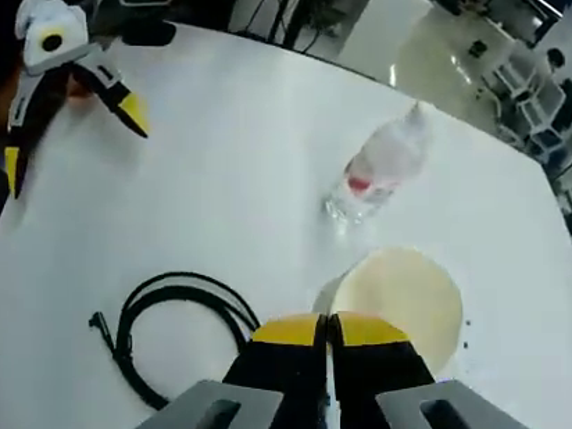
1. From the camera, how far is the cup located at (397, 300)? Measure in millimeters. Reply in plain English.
From the lens, the cup located at (397, 300) is about 125 mm away.
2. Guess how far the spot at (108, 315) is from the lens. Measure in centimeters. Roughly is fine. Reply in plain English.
The estimated depth of the spot at (108, 315) from the camera is 23 cm.
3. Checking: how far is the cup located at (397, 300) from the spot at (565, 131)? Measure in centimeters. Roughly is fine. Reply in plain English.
The distance from the cup located at (397, 300) to the spot at (565, 131) is 303 cm.
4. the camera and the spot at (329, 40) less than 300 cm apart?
Yes.
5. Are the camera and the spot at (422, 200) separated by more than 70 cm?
No.
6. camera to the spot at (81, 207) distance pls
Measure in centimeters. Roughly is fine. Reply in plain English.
Looking through the camera, the spot at (81, 207) is about 26 cm away.
